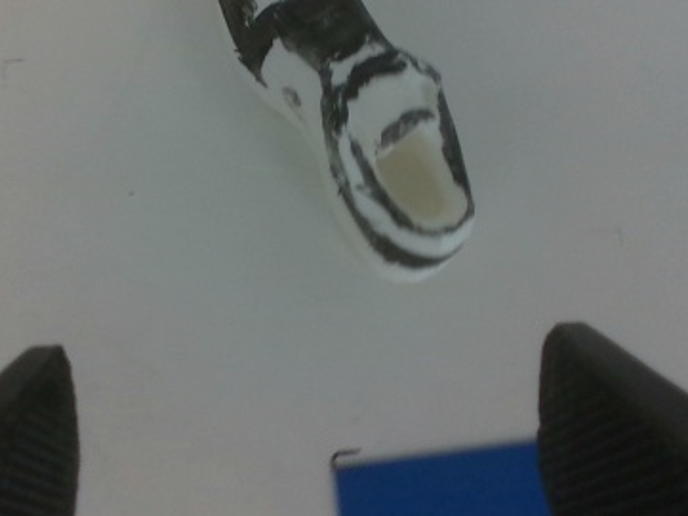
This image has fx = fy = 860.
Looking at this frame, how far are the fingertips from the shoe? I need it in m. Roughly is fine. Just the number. 0.20
